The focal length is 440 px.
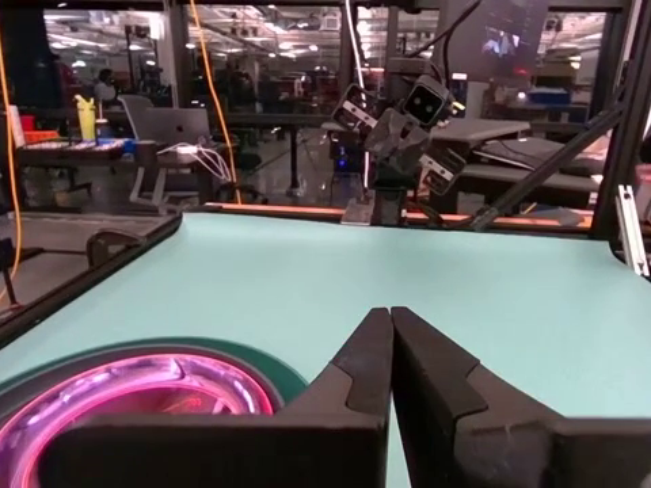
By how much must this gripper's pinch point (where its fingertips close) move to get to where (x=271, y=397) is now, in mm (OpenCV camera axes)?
(-51, 85, 190)

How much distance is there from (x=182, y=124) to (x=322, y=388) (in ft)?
8.19

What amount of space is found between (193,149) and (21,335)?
1905 millimetres

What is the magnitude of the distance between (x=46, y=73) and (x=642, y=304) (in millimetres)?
3905

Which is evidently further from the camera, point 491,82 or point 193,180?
point 193,180

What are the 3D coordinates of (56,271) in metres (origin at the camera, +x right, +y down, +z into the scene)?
(-1.584, 0.165, 2.642)

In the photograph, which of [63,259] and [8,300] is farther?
[63,259]

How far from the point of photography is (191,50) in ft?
11.07

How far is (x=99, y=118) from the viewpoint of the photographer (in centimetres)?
250.2

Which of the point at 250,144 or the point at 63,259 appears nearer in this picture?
the point at 63,259

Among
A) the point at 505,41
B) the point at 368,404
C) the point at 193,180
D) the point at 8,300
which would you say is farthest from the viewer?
the point at 193,180

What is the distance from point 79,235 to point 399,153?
10.865ft

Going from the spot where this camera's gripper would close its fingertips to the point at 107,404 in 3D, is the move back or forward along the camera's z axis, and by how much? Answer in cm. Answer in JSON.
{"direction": "forward", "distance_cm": 19.3}

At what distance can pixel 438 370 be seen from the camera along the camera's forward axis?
2.76 inches

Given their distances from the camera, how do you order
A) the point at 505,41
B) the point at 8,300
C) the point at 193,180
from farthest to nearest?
the point at 193,180 → the point at 8,300 → the point at 505,41

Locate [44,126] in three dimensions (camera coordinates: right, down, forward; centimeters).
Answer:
(-179.2, -74.8, 286.6)

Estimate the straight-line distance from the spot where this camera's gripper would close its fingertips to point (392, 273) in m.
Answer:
0.49

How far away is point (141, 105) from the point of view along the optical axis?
2.56 meters

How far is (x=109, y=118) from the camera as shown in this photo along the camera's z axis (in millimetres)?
2946

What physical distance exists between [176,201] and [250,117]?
3.237 ft

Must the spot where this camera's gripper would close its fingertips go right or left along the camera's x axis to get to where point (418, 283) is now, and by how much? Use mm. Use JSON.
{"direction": "right", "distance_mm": 105}

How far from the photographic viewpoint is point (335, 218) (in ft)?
2.67

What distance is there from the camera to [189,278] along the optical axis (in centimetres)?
56.7

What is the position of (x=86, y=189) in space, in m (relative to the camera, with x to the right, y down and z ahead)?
(-1.941, -0.445, 3.642)

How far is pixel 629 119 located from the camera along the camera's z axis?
2.143 ft

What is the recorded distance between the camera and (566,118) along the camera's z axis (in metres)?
3.61

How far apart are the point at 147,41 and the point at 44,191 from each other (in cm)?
148.5
